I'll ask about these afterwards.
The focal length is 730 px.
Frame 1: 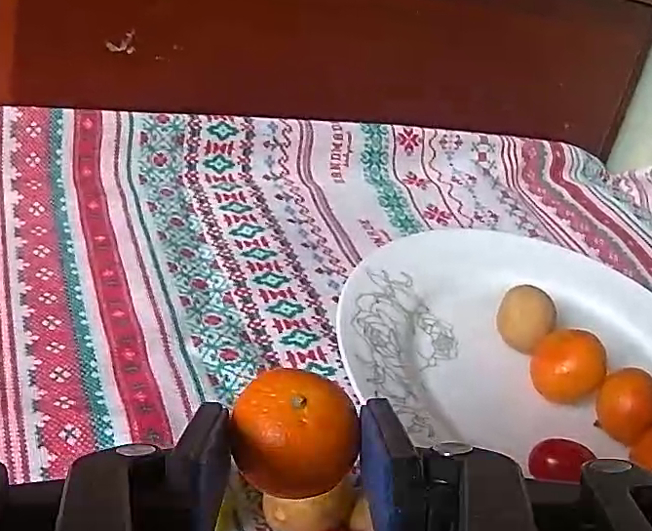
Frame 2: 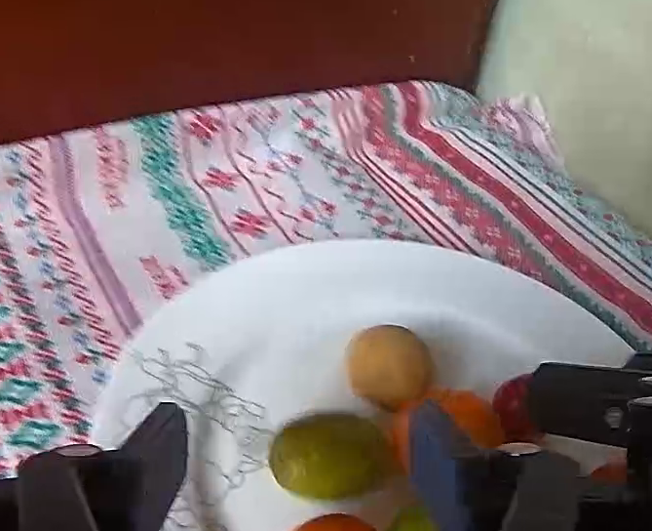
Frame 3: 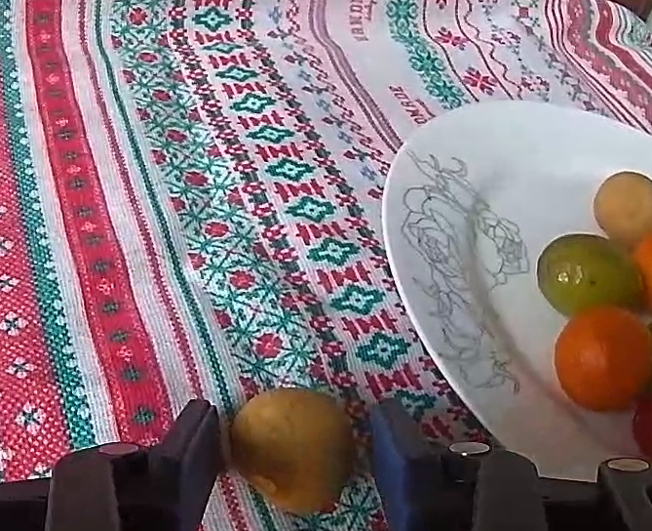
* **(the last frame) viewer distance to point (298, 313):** 20.0 cm
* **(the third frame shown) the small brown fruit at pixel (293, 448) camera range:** 14.3 cm
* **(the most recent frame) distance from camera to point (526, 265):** 23.7 cm
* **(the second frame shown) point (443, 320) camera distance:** 27.8 cm
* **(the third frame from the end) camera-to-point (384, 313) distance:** 30.4 cm
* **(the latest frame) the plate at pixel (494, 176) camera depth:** 26.3 cm
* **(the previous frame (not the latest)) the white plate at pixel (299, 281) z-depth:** 27.5 cm
